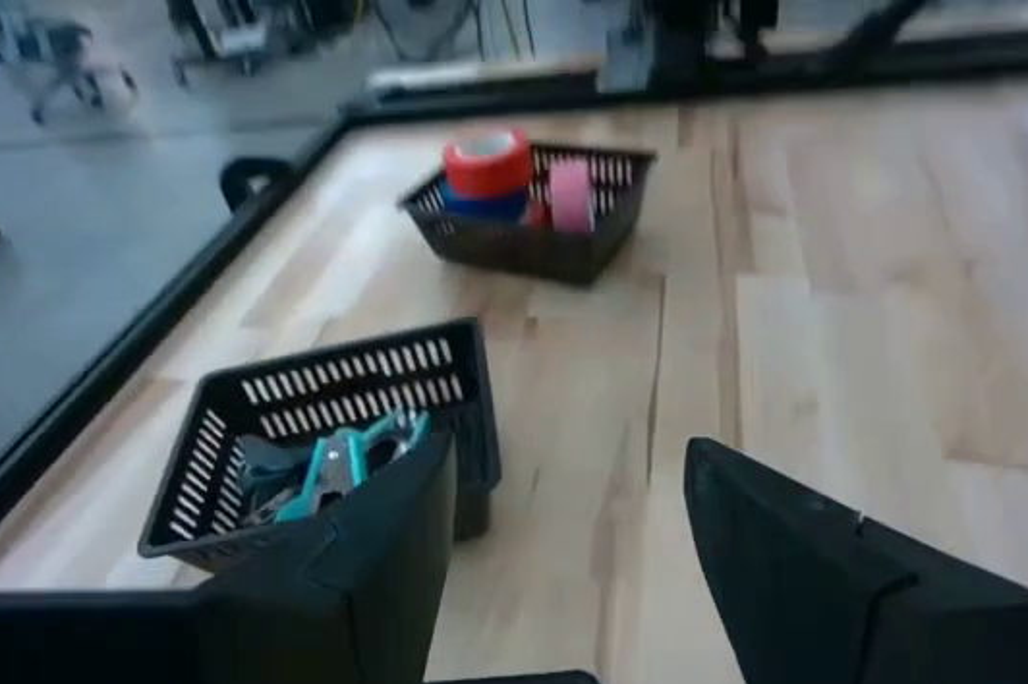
How wide does the hand have to open to take the red tape roll at [489, 165]? Roughly is fine. Answer: 6 cm
